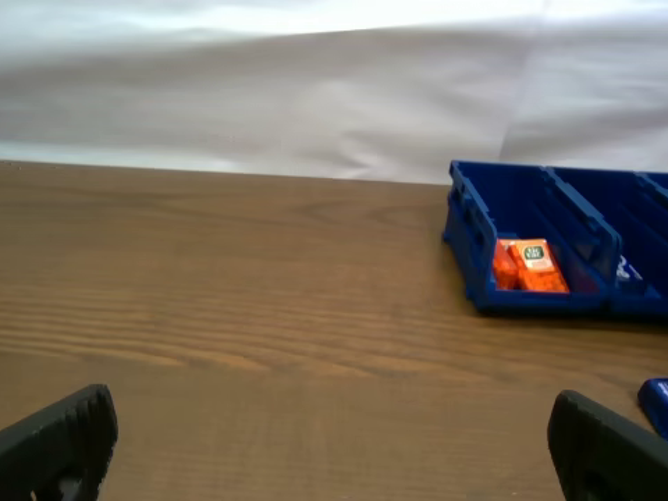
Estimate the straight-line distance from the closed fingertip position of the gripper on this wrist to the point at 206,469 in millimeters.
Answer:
196

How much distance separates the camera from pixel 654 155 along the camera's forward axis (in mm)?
595

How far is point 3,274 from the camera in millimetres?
396

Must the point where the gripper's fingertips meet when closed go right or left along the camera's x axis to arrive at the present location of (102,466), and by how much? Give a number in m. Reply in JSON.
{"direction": "left", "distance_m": 0.048}

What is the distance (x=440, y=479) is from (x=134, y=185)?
0.49m

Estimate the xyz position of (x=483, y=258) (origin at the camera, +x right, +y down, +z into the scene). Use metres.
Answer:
(0.123, 0.006, 0.375)

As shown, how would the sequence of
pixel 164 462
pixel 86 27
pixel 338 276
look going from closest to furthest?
pixel 164 462 → pixel 338 276 → pixel 86 27

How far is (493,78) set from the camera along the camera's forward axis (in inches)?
21.34

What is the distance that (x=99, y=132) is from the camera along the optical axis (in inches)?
23.24

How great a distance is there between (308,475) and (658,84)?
1.951 ft

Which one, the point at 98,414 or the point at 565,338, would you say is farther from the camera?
the point at 565,338

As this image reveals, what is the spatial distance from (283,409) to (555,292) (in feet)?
0.77

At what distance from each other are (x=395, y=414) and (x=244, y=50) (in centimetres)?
44.4

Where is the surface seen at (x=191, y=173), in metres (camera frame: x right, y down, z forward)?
(-0.194, -0.105, 0.610)

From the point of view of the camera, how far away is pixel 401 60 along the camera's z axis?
1.751ft

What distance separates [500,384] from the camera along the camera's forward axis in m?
0.32

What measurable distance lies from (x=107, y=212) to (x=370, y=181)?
0.33 m

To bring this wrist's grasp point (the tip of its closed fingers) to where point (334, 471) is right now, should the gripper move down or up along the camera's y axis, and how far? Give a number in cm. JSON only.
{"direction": "down", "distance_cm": 9.2}

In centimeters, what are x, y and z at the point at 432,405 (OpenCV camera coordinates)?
(6.6, 10.4, 30.4)

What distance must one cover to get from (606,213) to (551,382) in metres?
0.26

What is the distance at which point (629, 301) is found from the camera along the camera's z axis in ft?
1.20

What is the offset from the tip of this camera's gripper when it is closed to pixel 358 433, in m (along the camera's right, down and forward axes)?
(0.017, 0.079, 0.186)

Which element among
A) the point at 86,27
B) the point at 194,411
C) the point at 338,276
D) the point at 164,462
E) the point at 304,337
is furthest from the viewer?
the point at 86,27

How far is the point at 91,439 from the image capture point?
0.09m

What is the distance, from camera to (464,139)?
23.01 inches

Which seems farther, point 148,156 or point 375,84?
point 148,156

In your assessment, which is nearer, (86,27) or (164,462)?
(164,462)
